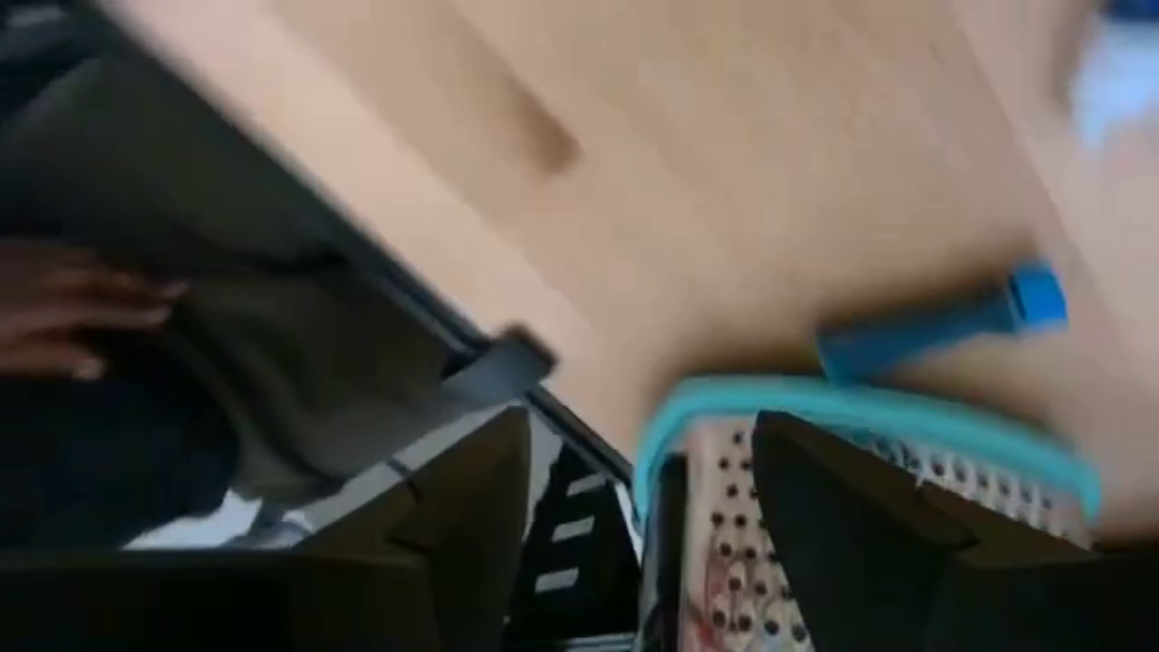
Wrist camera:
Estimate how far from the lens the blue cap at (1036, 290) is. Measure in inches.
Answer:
6.5 in
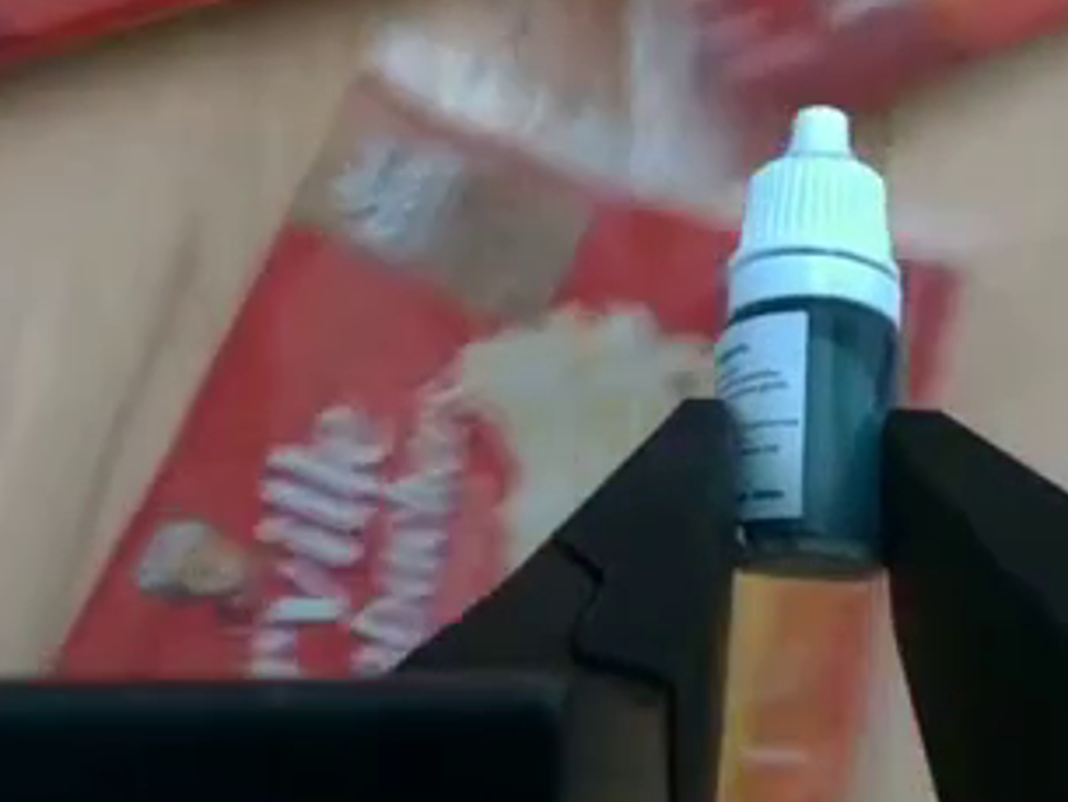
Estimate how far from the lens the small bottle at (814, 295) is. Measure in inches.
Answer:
4.1 in
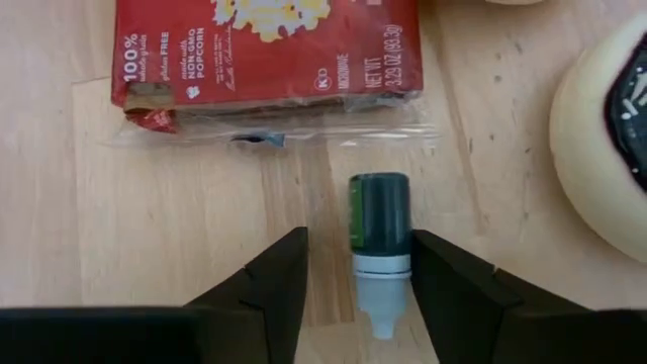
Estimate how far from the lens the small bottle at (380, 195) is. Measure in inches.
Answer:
3.6 in
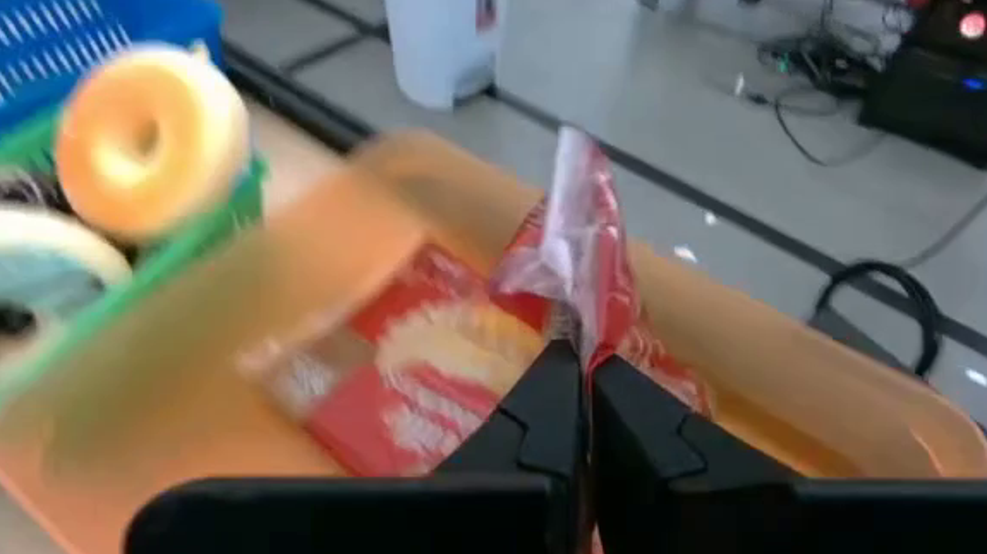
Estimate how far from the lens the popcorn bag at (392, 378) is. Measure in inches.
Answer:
8.9 in
